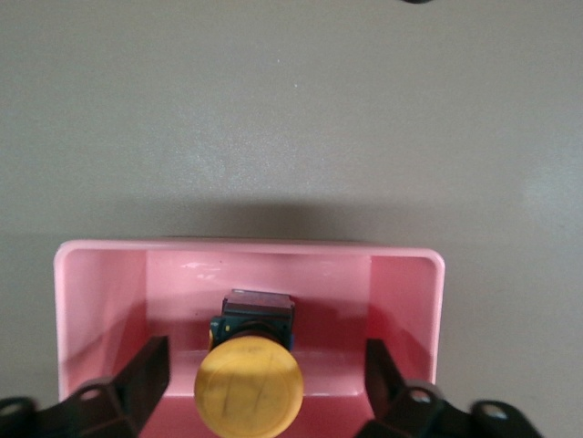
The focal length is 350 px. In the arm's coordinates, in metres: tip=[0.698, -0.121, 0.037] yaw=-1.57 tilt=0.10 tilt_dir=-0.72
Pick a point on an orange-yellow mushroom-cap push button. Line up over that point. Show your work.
Orange-yellow mushroom-cap push button: pixel (248, 393)
Where the gripper would land: (270, 348)
Error right in the image ≈ -0.008 m
Error up in the image ≈ 0.002 m
Image right, in the arm's axes = (cos(yaw), sin(yaw)) = (cos(-1.57), sin(-1.57)) = (0.001, -1.000)
Image up, in the arm's axes = (-sin(yaw), cos(yaw)) = (1.000, 0.001)
Move = error right * image right + error up * image up = -0.008 * (0.001, -1.000) + 0.002 * (1.000, 0.001) = (0.002, 0.008) m
New position = tip + move = (0.698, -0.121) + (0.002, 0.008) = (0.700, -0.113) m
Distance to move = sqrt(0.002^2 + 0.008^2) = 0.008 m
Lined up before the move (within 0.02 m)? 0.008 < 0.02, so yes
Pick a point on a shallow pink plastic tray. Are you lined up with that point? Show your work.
Shallow pink plastic tray: pixel (401, 292)
Where the gripper would land: (270, 348)
Error right in the image ≈ 0.062 m
Error up in the image ≈ 0.024 m
Image right, in the arm's axes = (cos(yaw), sin(yaw)) = (cos(-1.57), sin(-1.57)) = (0.001, -1.000)
Image up, in the arm's axes = (-sin(yaw), cos(yaw)) = (1.000, 0.001)
Move = error right * image right + error up * image up = 0.062 * (0.001, -1.000) + 0.024 * (1.000, 0.001) = (0.024, -0.062) m
New position = tip + move = (0.698, -0.121) + (0.024, -0.062) = (0.722, -0.183) m
Distance to move = sqrt(0.024^2 + (-0.062)^2) = 0.066 m
Lined up (within 0.02 m)? 0.066 >= 0.02, so no
